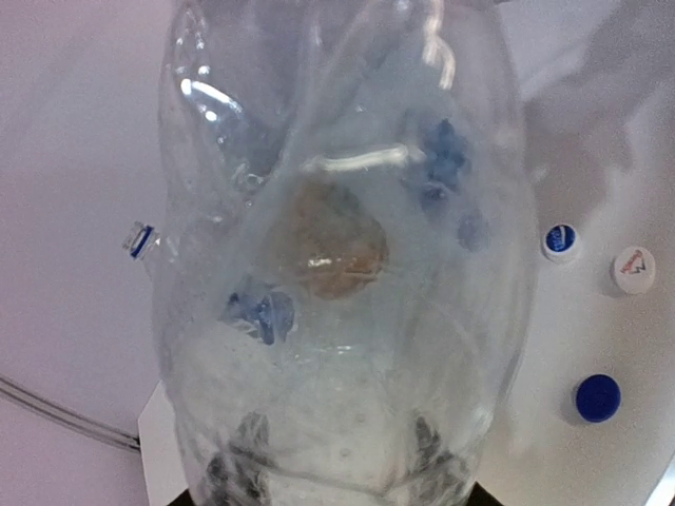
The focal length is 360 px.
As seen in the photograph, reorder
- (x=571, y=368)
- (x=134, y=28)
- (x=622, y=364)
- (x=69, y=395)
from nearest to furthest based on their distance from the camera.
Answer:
(x=622, y=364)
(x=571, y=368)
(x=134, y=28)
(x=69, y=395)

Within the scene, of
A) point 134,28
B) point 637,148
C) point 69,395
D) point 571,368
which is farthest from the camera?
point 69,395

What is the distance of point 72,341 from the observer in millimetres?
552

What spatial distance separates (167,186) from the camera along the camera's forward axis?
0.591m

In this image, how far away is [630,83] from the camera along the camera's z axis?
0.257 m

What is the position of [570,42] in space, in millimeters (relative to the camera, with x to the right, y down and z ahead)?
(305, -265, 345)

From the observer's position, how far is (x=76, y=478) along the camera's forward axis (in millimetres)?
444

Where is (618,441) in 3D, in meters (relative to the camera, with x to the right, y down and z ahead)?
(0.173, 0.118, 0.149)

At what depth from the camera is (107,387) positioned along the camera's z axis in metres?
0.605

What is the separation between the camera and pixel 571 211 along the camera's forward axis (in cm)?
25.6

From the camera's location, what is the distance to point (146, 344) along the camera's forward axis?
63.5 cm

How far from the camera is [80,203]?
1.700 ft

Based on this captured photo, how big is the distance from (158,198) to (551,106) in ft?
2.028

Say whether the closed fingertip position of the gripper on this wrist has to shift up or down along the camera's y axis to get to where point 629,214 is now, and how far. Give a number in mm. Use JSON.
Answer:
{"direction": "up", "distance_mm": 78}

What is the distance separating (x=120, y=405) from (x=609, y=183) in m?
0.883

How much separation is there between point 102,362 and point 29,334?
0.538 ft

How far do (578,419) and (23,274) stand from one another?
2.578 ft

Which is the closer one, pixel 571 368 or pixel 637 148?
pixel 571 368

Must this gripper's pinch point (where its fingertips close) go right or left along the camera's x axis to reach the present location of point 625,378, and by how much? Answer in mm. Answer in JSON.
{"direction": "right", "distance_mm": 185}

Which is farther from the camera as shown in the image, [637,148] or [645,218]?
[637,148]

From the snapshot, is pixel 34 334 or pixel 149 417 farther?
pixel 149 417

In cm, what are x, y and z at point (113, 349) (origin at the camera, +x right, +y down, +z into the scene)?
(-43.9, 20.3, 60.0)

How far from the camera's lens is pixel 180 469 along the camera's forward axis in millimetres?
442

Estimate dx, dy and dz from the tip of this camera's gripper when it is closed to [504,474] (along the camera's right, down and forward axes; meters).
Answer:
(0.113, 0.100, 0.096)

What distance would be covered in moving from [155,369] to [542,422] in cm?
70.3

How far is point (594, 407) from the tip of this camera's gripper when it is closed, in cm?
18.3

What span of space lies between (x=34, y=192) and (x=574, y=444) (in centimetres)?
76.7
